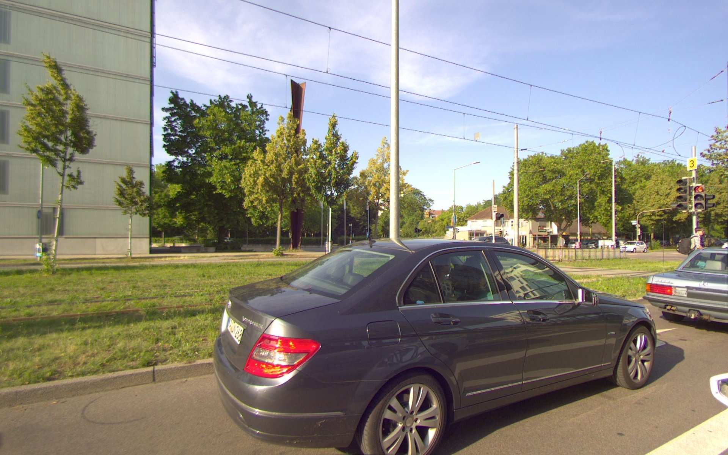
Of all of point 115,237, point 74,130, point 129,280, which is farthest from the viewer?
point 115,237

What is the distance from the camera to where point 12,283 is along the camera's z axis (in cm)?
1017

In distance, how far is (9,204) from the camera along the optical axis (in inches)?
1096

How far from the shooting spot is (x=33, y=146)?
39.6 ft

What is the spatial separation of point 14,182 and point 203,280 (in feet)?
91.6

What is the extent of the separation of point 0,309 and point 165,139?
3355 cm

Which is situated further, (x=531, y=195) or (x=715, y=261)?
(x=531, y=195)

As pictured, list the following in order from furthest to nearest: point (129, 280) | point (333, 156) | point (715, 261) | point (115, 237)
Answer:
point (115, 237), point (333, 156), point (129, 280), point (715, 261)

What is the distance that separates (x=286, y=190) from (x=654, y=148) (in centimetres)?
2504

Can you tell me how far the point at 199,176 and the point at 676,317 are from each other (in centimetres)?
3612

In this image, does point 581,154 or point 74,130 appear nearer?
point 74,130

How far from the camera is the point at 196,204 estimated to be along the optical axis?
35.4 metres

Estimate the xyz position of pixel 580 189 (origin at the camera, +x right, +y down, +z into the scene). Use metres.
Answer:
(30.96, -5.69, 54.02)

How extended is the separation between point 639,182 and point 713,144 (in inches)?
2484

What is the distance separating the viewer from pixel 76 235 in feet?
97.4

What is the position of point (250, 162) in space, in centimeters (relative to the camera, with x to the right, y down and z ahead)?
(-957, -538, 3080)

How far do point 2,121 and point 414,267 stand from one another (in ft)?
125

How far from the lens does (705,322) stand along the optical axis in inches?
237

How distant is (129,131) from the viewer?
31.6 metres

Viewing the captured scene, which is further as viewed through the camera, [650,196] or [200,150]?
[650,196]

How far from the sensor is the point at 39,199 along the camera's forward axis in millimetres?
24781

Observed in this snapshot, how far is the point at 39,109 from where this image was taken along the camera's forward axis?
1172 centimetres

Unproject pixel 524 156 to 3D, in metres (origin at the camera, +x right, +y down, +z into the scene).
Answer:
(24.54, -10.94, 57.96)
